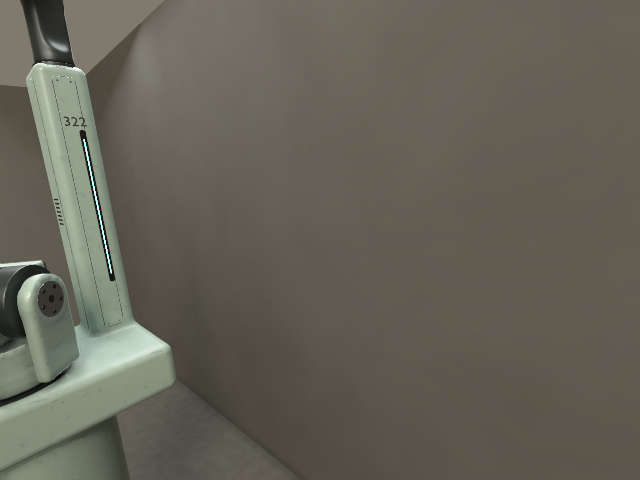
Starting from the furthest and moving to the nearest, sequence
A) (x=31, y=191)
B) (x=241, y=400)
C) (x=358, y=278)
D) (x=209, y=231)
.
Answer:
(x=31, y=191) → (x=241, y=400) → (x=209, y=231) → (x=358, y=278)

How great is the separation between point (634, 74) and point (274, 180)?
0.85 metres

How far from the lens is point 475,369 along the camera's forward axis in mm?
754

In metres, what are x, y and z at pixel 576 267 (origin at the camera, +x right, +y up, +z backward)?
(0.438, -0.047, -0.591)

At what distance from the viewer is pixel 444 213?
2.406 feet

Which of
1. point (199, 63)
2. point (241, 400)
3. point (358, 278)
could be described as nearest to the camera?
point (358, 278)

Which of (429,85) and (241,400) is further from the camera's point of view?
(241,400)

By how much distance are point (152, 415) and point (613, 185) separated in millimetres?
2054

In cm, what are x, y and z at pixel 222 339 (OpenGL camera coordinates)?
(-44.1, -45.0, -156.6)

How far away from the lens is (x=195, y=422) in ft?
5.57

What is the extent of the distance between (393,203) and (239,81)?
681mm

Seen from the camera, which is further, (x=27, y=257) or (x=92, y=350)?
(x=27, y=257)

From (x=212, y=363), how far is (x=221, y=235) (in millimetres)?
702

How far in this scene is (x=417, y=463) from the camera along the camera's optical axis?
919 mm

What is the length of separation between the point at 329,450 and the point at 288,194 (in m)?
0.87

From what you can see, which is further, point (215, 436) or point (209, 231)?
point (215, 436)

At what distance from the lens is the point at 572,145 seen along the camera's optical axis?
562 mm

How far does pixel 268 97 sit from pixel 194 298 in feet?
3.50

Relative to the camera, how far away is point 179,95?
55.24 inches

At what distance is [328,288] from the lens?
3.357 ft

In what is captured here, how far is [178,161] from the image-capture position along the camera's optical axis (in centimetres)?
152.2

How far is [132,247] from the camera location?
217.9 cm

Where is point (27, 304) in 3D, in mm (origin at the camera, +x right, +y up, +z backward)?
(-420, -93, -497)
